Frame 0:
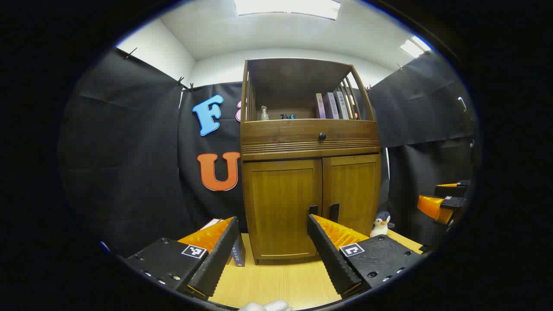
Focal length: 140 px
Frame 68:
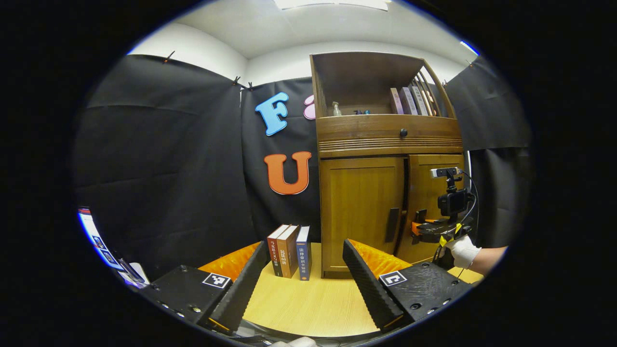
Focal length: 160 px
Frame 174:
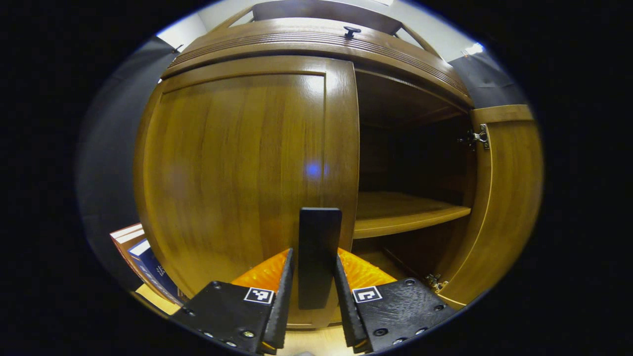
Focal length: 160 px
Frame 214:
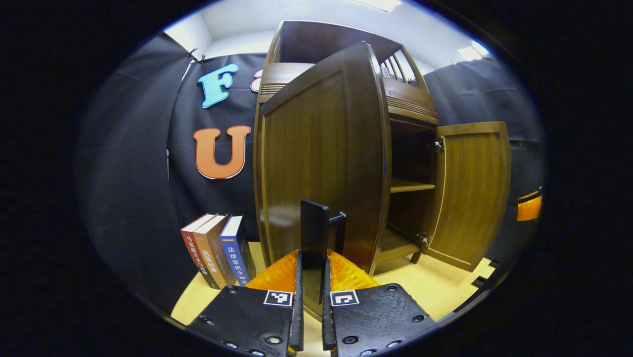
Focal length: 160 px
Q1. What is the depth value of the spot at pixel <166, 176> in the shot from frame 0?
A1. ~73.2 centimetres

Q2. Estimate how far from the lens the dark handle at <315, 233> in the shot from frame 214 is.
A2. ~11.3 centimetres

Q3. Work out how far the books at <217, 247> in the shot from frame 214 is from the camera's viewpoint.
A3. ~35.0 centimetres

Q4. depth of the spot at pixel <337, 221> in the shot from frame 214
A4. ~13.8 centimetres

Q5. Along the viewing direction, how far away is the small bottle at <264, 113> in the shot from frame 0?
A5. ~81.2 centimetres

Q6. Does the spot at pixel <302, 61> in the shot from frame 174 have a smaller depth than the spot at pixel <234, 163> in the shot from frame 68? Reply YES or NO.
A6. YES

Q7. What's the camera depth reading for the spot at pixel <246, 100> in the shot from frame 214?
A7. ~72.2 centimetres

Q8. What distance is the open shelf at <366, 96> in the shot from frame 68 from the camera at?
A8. ~78.4 centimetres

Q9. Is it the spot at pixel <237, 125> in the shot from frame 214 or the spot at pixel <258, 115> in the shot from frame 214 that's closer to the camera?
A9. the spot at pixel <258, 115> in the shot from frame 214

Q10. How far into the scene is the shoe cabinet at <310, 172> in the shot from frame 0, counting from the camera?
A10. ~46.7 centimetres

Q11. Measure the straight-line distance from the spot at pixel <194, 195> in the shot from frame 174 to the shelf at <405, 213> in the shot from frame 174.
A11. ~26.8 centimetres

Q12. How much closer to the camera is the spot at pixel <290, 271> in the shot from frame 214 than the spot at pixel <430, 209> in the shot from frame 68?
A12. 30.6 centimetres

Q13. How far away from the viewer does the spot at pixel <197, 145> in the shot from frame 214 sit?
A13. ~66.9 centimetres

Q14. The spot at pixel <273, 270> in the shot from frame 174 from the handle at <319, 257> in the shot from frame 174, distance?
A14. ~4.0 centimetres

